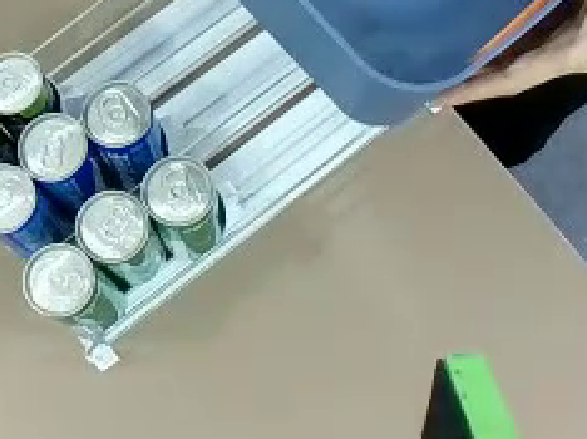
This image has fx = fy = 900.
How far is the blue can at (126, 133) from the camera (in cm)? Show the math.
True span ≈ 4.7 cm
Endpoints: (95, 149), (153, 120)
Apparent span = √((153 - 95)² + (149 - 120)²) = 65 px
Distance from the camera = focal length · true span / apparent span = 900 · 4.7 / 65 = 65.1 cm
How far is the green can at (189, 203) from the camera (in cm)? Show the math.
True span ≈ 4.7 cm
Endpoints: (154, 222), (214, 191)
Apparent span = √((214 - 154)² + (222 - 191)²) = 68 px
Distance from the camera = focal length · true span / apparent span = 900 · 4.7 / 68 = 62.2 cm
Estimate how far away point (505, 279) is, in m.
0.719
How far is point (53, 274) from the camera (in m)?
0.619
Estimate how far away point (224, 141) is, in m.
0.779
